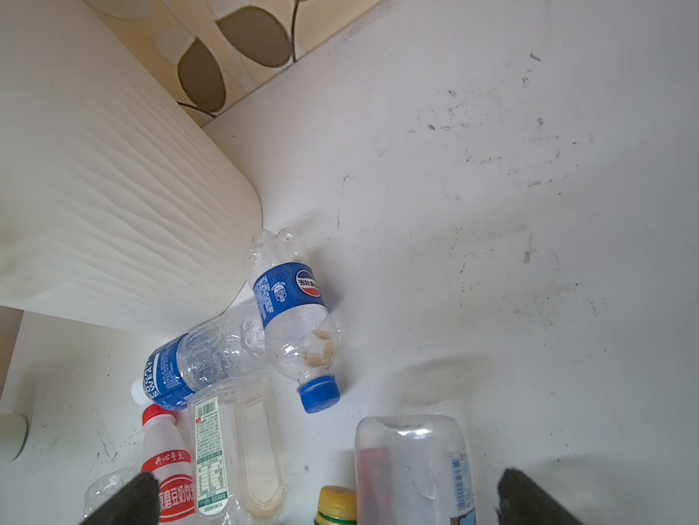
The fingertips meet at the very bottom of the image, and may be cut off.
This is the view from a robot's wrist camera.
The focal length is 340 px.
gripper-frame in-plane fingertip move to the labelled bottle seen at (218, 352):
95 mm to the left, then 83 mm down
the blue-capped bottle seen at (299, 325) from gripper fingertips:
181 mm
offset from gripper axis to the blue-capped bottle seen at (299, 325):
23 mm to the left, then 51 mm down
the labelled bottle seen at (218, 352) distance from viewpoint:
295 mm
